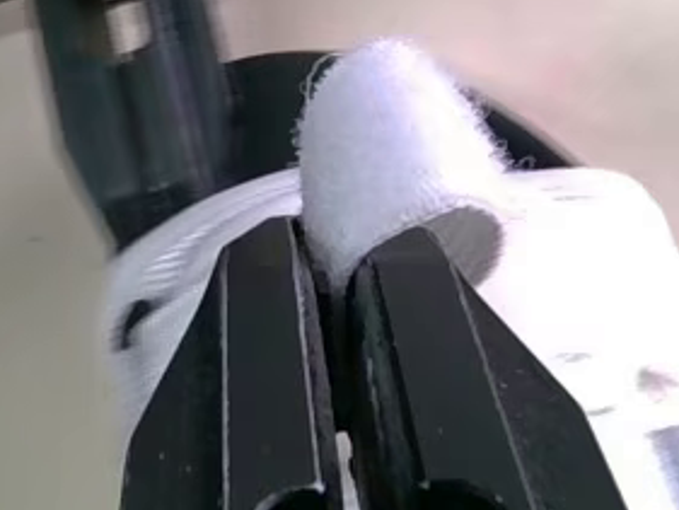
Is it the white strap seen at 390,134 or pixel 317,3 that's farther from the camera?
Pixel 317,3 lies farther out.
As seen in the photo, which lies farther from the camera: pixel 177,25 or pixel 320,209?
Probably pixel 177,25.
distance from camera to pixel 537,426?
Looks like 69 millimeters.
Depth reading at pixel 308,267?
84 millimeters, roughly.
